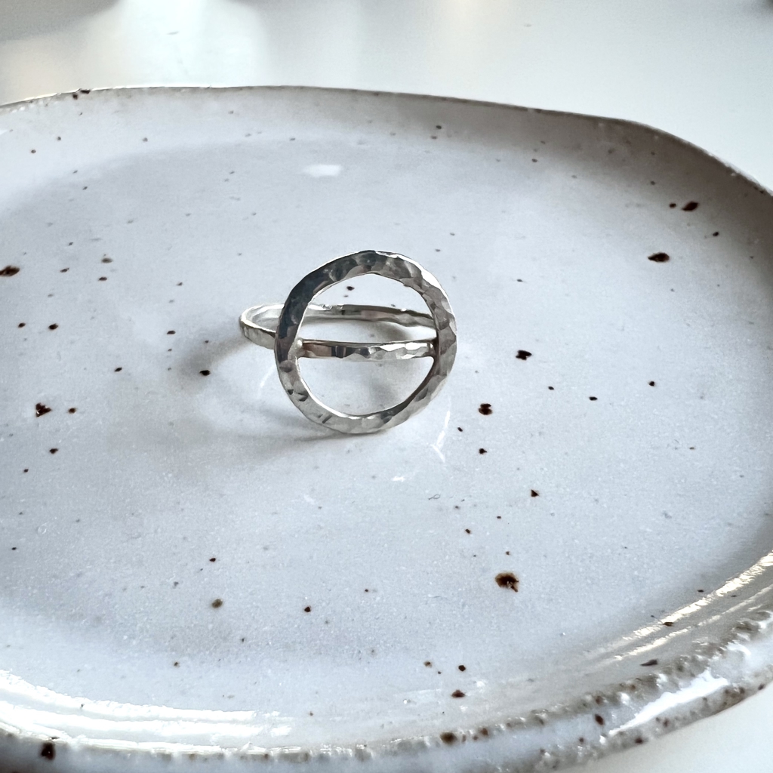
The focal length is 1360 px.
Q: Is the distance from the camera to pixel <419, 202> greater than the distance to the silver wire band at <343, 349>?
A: Yep
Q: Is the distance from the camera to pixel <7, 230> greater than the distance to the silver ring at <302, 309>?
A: Yep
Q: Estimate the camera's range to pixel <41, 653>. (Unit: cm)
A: About 11.4 centimetres from the camera.
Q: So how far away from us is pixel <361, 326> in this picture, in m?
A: 0.146 metres from the camera.
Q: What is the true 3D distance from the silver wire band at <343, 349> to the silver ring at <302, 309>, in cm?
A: It's about 0.6 centimetres.
